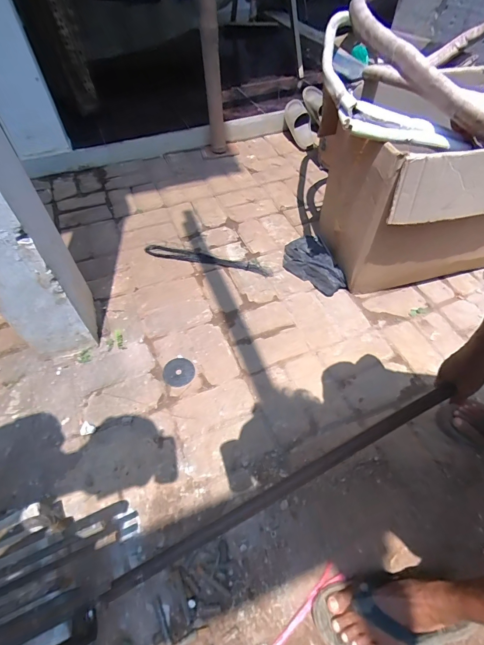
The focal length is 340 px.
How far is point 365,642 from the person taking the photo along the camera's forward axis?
0.575 m

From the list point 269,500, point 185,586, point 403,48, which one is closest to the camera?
point 269,500

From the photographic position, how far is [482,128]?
0.722 m

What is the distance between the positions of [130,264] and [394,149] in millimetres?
908

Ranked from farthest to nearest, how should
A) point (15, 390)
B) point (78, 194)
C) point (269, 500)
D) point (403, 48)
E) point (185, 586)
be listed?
point (78, 194) → point (15, 390) → point (403, 48) → point (185, 586) → point (269, 500)

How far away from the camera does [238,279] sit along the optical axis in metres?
1.172

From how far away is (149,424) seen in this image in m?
0.855

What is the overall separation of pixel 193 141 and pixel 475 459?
5.889 feet

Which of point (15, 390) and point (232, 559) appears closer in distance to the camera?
point (232, 559)

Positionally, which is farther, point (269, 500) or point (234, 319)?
point (234, 319)

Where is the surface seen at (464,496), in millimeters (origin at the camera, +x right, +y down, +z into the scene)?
(498, 389, 751)

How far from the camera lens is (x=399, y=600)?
0.580 metres

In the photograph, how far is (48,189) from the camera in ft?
5.206

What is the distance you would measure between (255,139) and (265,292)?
1.159 meters

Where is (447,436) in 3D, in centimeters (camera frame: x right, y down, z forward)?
(49.4, 27.3, 80.8)

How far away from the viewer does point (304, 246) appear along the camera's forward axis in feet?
3.983

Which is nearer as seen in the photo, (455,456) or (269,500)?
(269,500)

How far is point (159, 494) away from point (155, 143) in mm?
1613

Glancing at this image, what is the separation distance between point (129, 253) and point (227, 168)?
30.21 inches

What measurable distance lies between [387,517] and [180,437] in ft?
1.638

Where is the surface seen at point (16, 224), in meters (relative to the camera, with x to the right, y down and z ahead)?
(-0.439, -0.190, 0.653)

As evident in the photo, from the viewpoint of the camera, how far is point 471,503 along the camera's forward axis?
739 mm

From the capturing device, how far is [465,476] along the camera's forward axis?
0.777 m
